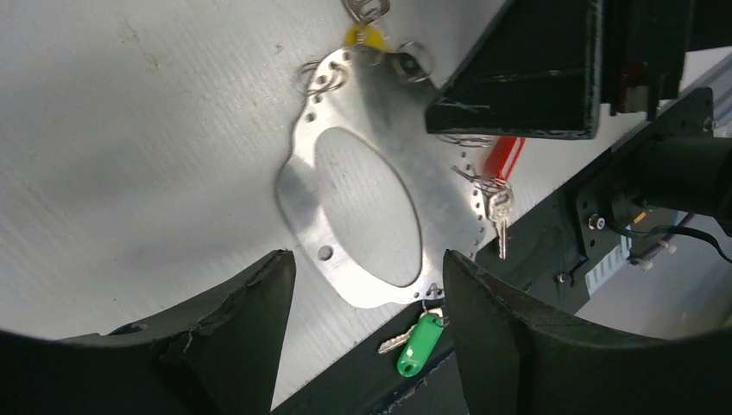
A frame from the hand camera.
Does nudging the yellow tag at (x=362, y=35) on its left side, as the camera sees it, move it closer or farther, relative to the red tag at (x=501, y=159)?

closer

Which of the image's two halves, left or right, should you print if you want the red tag at (x=501, y=159) in the print?

right

